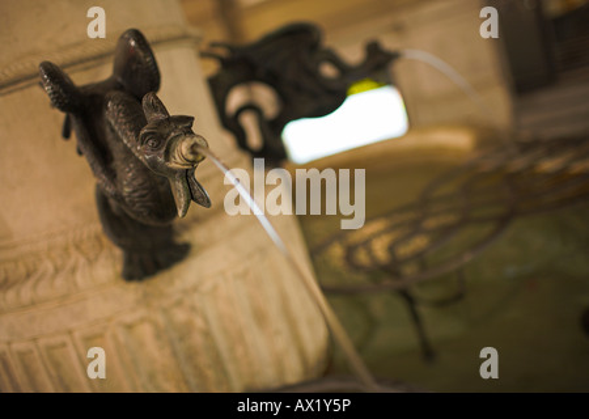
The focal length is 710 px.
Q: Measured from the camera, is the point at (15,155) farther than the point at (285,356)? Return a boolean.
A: False
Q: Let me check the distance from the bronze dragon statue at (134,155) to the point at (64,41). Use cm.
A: 17.5
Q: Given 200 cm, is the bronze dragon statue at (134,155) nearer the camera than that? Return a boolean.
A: True
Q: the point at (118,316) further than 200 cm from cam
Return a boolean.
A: False
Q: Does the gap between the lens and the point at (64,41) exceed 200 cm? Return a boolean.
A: False
